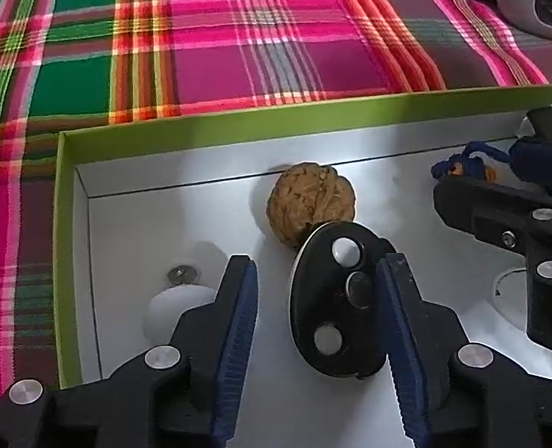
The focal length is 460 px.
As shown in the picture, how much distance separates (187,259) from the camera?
15.1 cm

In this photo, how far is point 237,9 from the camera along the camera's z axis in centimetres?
22.5

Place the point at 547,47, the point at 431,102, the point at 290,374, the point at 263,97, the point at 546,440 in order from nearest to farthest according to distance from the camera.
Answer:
the point at 546,440, the point at 290,374, the point at 431,102, the point at 263,97, the point at 547,47

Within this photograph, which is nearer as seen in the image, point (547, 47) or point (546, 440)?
point (546, 440)

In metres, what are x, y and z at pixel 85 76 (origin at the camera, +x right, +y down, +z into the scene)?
(-0.087, -0.063, 0.188)

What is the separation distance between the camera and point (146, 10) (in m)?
0.216

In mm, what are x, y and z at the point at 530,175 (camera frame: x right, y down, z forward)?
(99, -16, 160)

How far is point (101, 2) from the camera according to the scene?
21.7 cm

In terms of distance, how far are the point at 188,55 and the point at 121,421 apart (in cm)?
17.3

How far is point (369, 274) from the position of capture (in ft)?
0.430

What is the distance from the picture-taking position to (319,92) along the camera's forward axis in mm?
196

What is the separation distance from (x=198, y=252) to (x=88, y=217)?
4.1cm

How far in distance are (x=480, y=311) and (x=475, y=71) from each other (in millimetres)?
136

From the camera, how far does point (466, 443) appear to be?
0.218 ft

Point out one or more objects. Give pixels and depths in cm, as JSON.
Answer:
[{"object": "black disc", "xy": [336, 312], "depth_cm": 12.7}, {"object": "box", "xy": [67, 242], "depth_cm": 12.2}]

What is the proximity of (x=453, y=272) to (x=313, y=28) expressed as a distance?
14.3 cm

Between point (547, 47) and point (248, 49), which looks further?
point (547, 47)

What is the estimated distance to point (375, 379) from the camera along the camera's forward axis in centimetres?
13.7
